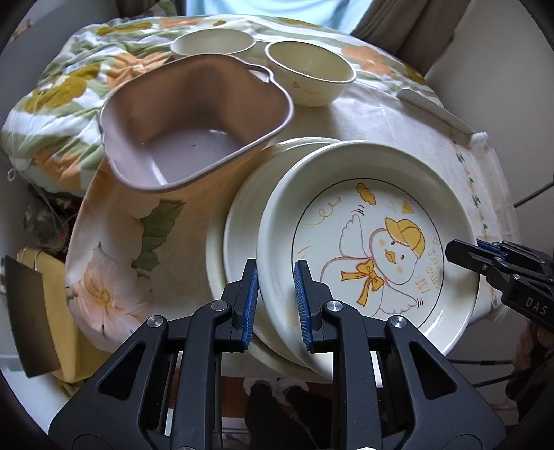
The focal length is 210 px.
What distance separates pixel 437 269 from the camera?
5.55 inches

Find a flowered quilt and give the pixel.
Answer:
(69, 89)

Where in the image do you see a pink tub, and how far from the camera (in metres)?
[193,138], 0.197 metres

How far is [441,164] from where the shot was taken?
273 mm

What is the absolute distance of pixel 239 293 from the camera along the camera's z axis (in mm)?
88

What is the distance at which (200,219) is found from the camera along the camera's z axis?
16.7 cm

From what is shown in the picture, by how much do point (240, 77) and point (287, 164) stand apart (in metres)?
0.11

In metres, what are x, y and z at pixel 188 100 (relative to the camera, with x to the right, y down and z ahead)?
(-0.097, -0.123, 0.197)

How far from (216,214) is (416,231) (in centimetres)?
16.0

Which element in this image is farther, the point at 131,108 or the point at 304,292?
the point at 131,108

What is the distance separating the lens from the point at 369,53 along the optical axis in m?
0.78

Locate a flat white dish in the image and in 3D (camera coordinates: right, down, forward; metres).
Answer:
(369, 167), at (0.077, -0.037, 0.164)

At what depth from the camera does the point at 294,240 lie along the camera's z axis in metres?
0.14

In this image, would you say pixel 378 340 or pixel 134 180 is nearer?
pixel 378 340

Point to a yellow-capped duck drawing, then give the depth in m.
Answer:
(381, 249), 0.145 m

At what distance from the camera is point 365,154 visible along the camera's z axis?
159 millimetres

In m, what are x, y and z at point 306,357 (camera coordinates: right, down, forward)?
(0.014, 0.072, 0.088)

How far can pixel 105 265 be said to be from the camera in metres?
0.13

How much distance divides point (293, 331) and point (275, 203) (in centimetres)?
7.3

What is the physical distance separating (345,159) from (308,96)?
0.353 feet

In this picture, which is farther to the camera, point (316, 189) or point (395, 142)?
point (395, 142)
